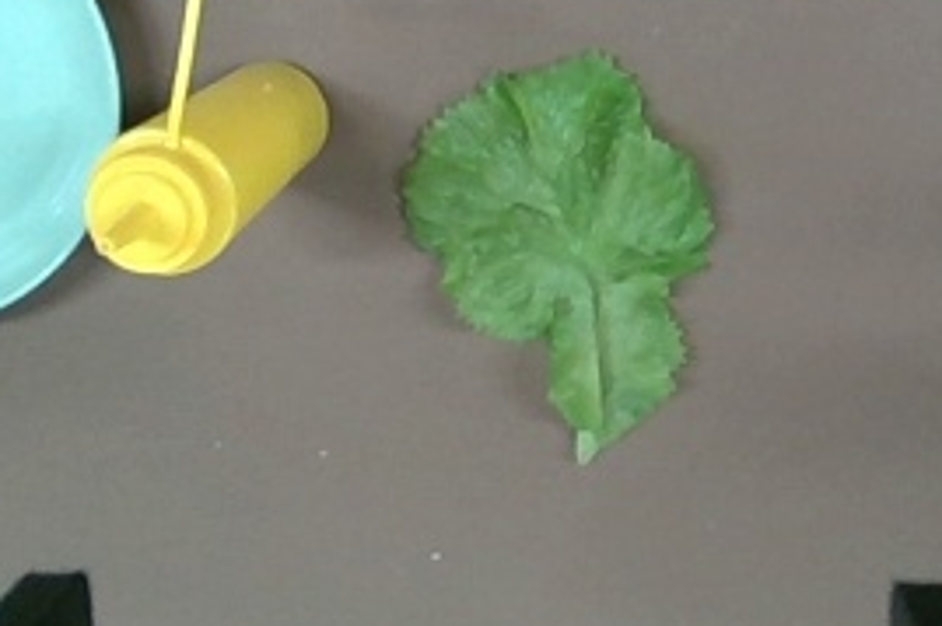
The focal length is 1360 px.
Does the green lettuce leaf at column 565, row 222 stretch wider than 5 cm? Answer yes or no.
yes
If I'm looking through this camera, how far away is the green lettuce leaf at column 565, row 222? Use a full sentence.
The camera's distance to the green lettuce leaf at column 565, row 222 comes out to 55.1 cm.
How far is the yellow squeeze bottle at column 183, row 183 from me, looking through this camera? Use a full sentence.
In this image, the depth of the yellow squeeze bottle at column 183, row 183 is roughly 40.7 cm.
